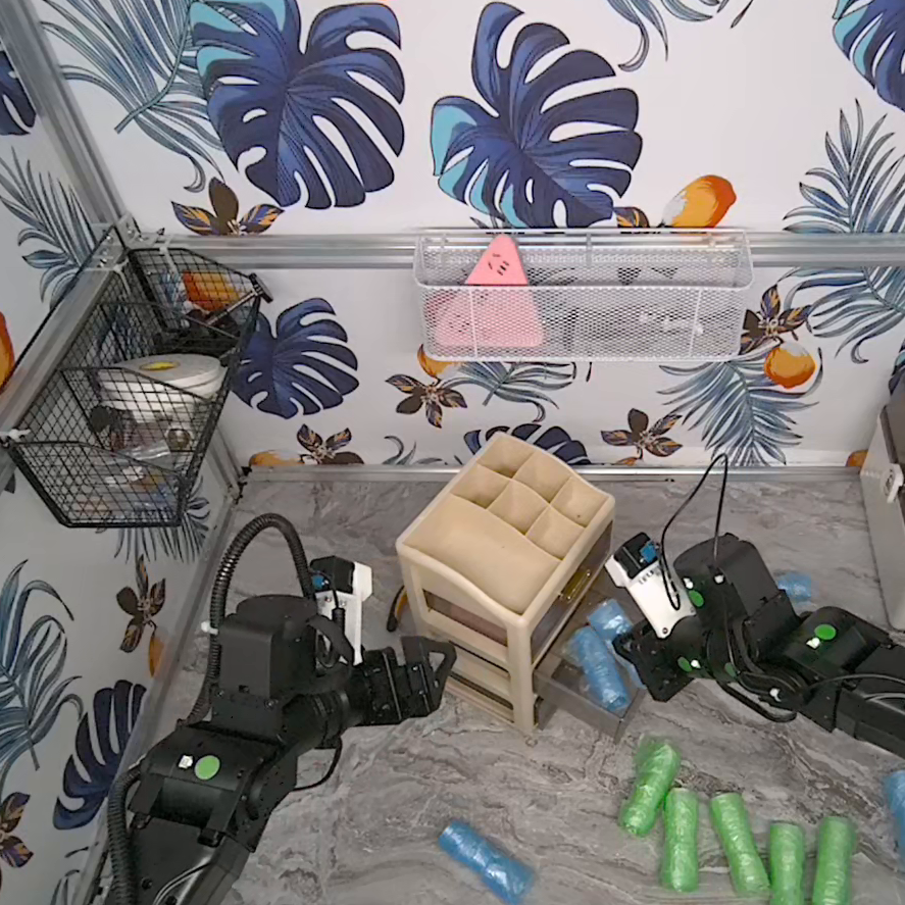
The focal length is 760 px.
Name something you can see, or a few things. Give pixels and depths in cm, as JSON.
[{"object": "pink triangle sponge", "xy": [489, 312], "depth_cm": 89.1}, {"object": "black wire basket", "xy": [113, 410], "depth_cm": 81.9}, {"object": "white wire shelf basket", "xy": [524, 295], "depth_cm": 93.4}, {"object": "white bowl in basket", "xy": [165, 388], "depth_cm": 80.7}]
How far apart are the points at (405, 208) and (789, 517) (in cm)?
70.7
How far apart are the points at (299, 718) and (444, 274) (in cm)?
61.5
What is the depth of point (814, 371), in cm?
114.2
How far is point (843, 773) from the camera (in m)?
0.923
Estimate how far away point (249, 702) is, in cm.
52.7
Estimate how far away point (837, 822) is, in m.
0.865
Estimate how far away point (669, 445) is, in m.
1.264
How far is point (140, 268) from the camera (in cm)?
94.5
